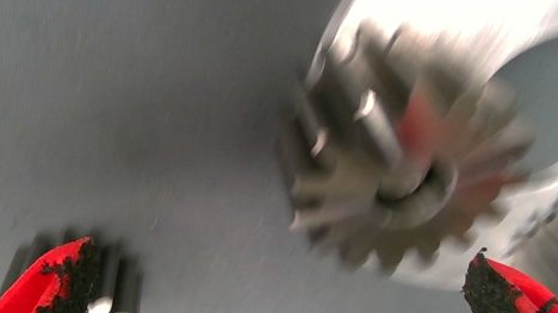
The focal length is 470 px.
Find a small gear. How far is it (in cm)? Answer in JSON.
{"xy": [401, 148], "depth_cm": 9.7}
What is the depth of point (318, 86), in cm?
12.1
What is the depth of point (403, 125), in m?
0.096
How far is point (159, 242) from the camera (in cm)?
15.4
